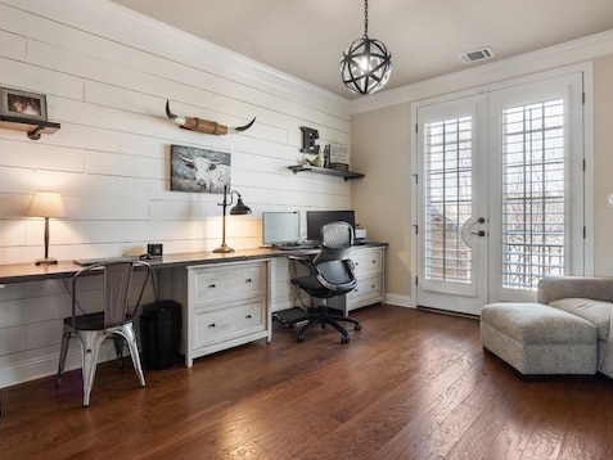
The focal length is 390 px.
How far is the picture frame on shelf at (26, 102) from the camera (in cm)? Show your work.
Endpoints: (0, 99), (47, 108)
Real span: about 31.5 cm
Apparent span = sqrt((47 - 0)^2 + (108 - 99)^2) = 48 px
Depth = focal length * real span / apparent span = 390 * 31.5 / 48 = 255.9 cm
